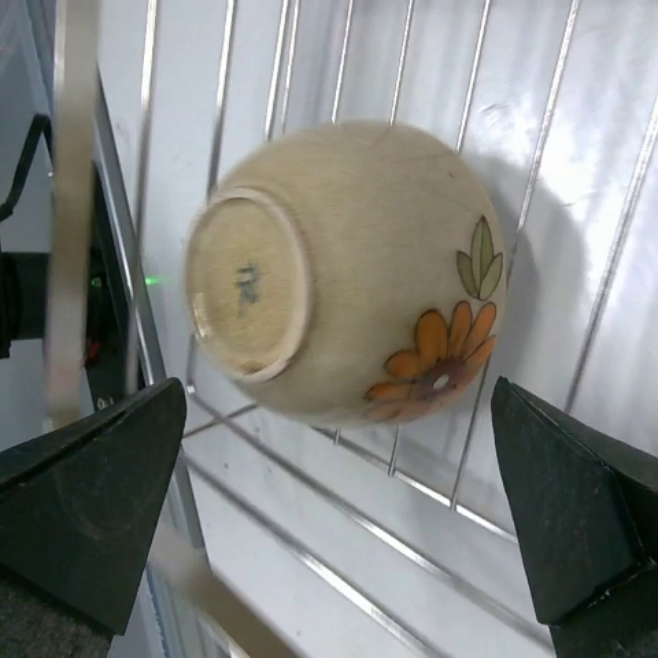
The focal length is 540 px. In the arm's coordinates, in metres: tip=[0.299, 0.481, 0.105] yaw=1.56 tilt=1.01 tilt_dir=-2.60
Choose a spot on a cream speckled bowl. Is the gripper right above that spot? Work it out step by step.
Cream speckled bowl: pixel (346, 261)
Going straight down, the gripper lands at: (366, 386)
Offset right in the image ~ 0.002 m
Offset up in the image ~ 0.036 m
Image right, in the arm's axes = (cos(yaw), sin(yaw)) = (cos(1.56), sin(1.56)) = (0.011, 1.000)
Image up, in the arm's axes = (-sin(yaw), cos(yaw)) = (-1.000, 0.011)
Move = offset right * image right + offset up * image up = 0.002 * (0.011, 1.000) + 0.036 * (-1.000, 0.011) = (-0.036, 0.002) m
New position = tip + move = (0.299, 0.481) + (-0.036, 0.002) = (0.263, 0.483) m
Distance to move = sqrt((-0.036)**2 + 0.002**2) = 0.036 m
Lined up (within 0.02 m)? 0.036 >= 0.02, so no
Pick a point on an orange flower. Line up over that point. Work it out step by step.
Orange flower: pixel (446, 359)
Going straight down, the gripper lands at: (366, 386)
Offset right in the image ~ 0.013 m
Offset up in the image ~ 0.006 m
Image right, in the arm's axes = (cos(yaw), sin(yaw)) = (cos(1.56), sin(1.56)) = (0.011, 1.000)
Image up, in the arm's axes = (-sin(yaw), cos(yaw)) = (-1.000, 0.011)
Move = offset right * image right + offset up * image up = 0.013 * (0.011, 1.000) + 0.006 * (-1.000, 0.011) = (-0.006, 0.013) m
New position = tip + move = (0.299, 0.481) + (-0.006, 0.013) = (0.293, 0.494) m
Distance to move = sqrt((-0.006)**2 + 0.013**2) = 0.014 m
Already lined up (within 0.02 m)? 0.014 < 0.02, so yes
